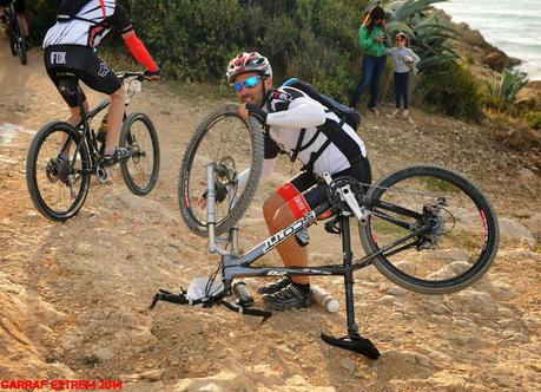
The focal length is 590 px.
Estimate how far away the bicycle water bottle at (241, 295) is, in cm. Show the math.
Edge pixels: (239, 281), (247, 307)
Actual size ≈ 20.1 cm
Size in pixels = sqrt((247 - 239)^2 + (307 - 281)^2) = 27 px
Depth = focal length * actual size / size in pixels = 590 * 20.1 / 27 = 439.2 cm
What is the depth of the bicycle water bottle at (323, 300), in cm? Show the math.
Edge pixels: (311, 289), (339, 309)
Actual size ≈ 27.2 cm
Size in pixels = sqrt((339 - 311)^2 + (309 - 289)^2) = 34 px
Depth = focal length * actual size / size in pixels = 590 * 27.2 / 34 = 472.0 cm
